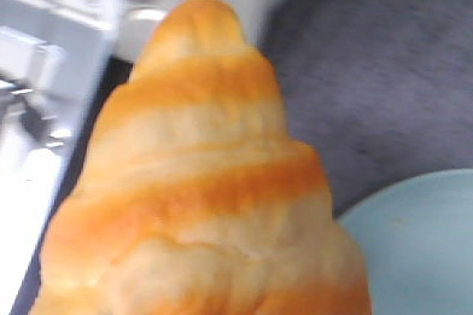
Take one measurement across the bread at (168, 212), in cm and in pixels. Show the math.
Physical size ≈ 6.6 cm
Edge pixels: (64, 202), (343, 231)
Size in the image = √((343 - 64)² + (231 - 202)²) = 281 px
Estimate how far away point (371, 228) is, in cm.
29.5
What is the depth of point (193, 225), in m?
0.12
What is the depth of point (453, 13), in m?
0.33
